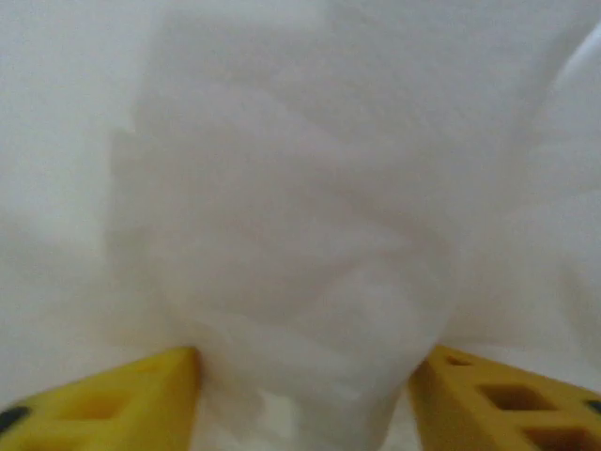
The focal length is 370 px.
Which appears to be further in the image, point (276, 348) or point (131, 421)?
point (276, 348)

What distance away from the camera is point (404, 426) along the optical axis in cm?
9.6

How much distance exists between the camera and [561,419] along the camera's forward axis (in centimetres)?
5.8

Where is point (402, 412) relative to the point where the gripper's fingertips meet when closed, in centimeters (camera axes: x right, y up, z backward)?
(2.6, -1.3, -0.1)

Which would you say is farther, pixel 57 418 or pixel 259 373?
pixel 259 373

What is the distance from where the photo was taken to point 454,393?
0.067m

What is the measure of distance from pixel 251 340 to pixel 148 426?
0.089ft

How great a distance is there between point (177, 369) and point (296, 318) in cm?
2.8

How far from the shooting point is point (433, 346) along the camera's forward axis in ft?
0.282

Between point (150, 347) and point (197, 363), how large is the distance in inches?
0.52

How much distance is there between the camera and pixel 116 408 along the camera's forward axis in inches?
2.78

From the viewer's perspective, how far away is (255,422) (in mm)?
90

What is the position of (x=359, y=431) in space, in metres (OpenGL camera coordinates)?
(0.015, -0.048, -0.086)

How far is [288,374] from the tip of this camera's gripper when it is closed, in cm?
0.9

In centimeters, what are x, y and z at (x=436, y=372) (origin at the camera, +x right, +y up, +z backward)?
(2.9, -3.0, -7.5)

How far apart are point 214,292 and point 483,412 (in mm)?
58

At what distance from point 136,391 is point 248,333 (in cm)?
2.6

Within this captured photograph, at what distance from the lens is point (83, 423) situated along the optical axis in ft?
0.194

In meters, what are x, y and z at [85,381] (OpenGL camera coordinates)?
(-0.042, -0.031, -0.072)

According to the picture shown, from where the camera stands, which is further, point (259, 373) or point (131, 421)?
point (259, 373)

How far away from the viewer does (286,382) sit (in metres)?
0.085

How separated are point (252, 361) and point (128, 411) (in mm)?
29

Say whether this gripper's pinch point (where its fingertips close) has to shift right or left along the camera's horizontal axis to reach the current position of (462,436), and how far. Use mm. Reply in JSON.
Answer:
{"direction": "right", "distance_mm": 28}

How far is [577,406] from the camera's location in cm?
6.1
